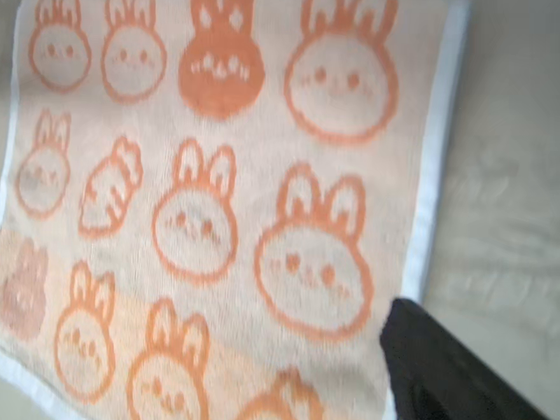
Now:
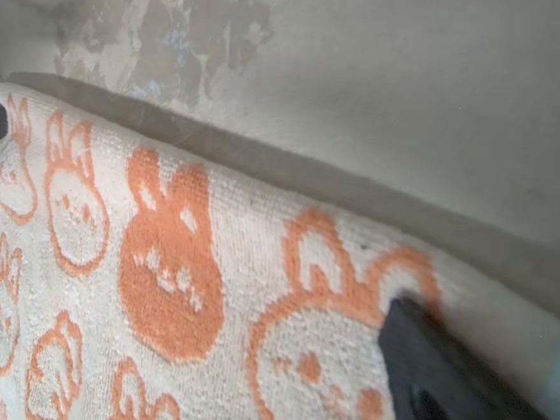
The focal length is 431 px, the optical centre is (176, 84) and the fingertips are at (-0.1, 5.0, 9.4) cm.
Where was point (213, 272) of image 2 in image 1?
[254, 48]
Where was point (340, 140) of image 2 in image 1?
out of view
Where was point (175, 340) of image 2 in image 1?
[229, 105]
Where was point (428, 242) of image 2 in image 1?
out of view
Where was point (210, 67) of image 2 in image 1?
out of view
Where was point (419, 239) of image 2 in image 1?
out of view
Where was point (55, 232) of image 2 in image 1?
[110, 82]
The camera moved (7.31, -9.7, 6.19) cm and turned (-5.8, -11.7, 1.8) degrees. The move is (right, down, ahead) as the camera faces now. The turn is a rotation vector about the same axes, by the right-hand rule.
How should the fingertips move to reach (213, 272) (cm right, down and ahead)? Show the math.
Same point in image 1: (254, 48)
Lens distortion: small
Without the rotation = (254, 48) rotated by (5.8, 11.7, -1.8) degrees = (350, -4)
Disparity in y = -4 - 272 = -276 px
Pixels from centre = -4 - 84 = -88 px
Depth = (focal length × move down - pixels from centre × move ahead) / disparity = (431 × (-9.7) - (-88) × 6.19) / (-276) = (-4180.7 - (-544.72)) / (-276) = -3635.98 / (-276) = 13.2 cm
Right of the camera ≈ 1.1 cm
Down from the camera ≈ 5.4 cm
From the fingertips = (right, down, depth) - fingertips = (1.1, 5.4, 13.2) - (-0.1, 5.0, 9.4) = (1.2, 0.4, 3.8) cm
Between the fingers? no
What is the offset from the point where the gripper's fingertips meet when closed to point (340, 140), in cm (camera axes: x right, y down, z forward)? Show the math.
Same point in image 1: out of view, so can't triangulate
Depth ≈ 11.2 cm
Right of the camera = (x - centre x) × depth / focal length = (340 - 176) × 11.2 / 431 = 4.3 cm
Down from the camera = (y - centre y) × depth / focal length = (140 - 84) × 11.2 / 431 = 1.5 cm
From the fingertips = (right, down, depth) - fingertips = (4.3, 1.5, 11.2) - (-0.1, 5.0, 9.4) = (4.4, -3.5, 1.8) cm
Between the fingers? no
